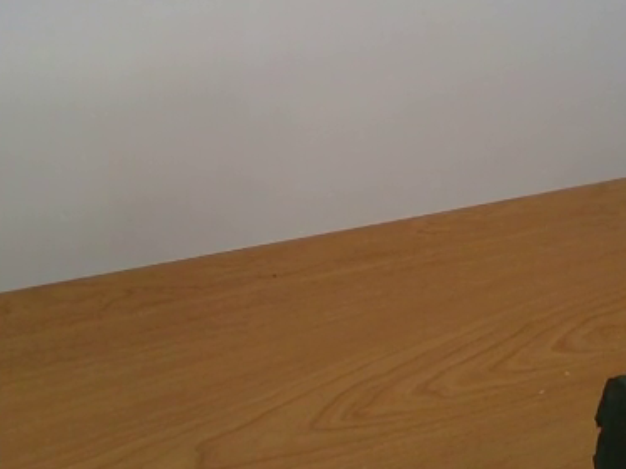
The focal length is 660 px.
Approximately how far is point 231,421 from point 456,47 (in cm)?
36.3

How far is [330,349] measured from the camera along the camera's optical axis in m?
0.574

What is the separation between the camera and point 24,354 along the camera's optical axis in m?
0.527

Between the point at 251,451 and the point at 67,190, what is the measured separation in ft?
0.816

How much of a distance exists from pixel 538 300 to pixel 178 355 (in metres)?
0.345

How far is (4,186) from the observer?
495 mm

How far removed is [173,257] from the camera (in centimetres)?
61.9

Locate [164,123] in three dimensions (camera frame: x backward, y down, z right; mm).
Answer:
(-510, -88, -117)

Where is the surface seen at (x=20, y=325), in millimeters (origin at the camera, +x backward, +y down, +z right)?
(-546, 76, -245)

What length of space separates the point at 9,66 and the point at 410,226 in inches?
16.79

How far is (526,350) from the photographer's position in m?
0.598

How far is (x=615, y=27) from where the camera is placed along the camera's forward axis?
62.3cm

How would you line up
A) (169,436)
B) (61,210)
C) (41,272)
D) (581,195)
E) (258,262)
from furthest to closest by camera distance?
(581,195) → (258,262) → (41,272) → (61,210) → (169,436)

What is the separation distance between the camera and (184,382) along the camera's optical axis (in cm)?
53.0

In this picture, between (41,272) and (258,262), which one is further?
(258,262)

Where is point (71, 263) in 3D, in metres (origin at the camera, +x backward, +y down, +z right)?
(-0.577, 0.026, -0.215)

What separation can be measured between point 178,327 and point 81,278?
104 mm

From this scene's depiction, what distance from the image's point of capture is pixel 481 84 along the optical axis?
60.9 cm

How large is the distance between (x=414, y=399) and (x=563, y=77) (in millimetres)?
347

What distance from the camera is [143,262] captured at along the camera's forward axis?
1.998 feet

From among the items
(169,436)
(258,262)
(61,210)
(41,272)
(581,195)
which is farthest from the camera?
(581,195)

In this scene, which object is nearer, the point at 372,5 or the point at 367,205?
the point at 372,5

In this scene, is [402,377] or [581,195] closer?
[402,377]
